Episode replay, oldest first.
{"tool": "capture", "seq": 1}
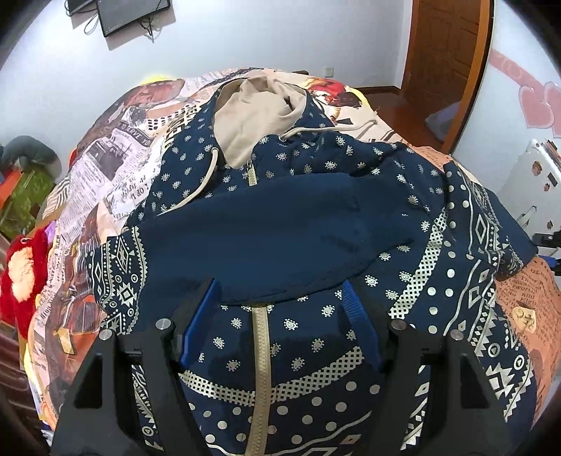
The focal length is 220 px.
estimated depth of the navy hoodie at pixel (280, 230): 8.3 inches
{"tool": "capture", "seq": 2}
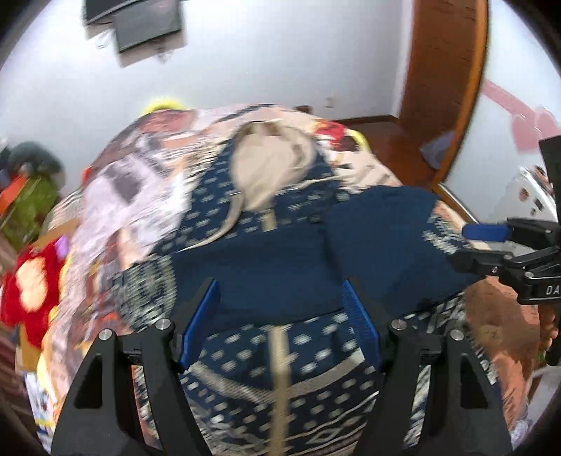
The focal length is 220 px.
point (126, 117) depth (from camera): 39.1 inches
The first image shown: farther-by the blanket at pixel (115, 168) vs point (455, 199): 7.5 inches
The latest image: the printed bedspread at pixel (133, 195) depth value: 16.9 inches
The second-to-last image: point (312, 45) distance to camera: 45.5 inches
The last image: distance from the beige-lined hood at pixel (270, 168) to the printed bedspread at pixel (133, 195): 13.7 inches
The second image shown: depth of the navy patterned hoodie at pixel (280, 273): 10.6 inches
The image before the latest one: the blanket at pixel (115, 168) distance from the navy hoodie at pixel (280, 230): 17.0 inches
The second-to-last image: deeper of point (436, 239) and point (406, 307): point (436, 239)
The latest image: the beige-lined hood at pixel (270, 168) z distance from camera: 14.4 inches
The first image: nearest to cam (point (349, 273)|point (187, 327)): point (187, 327)
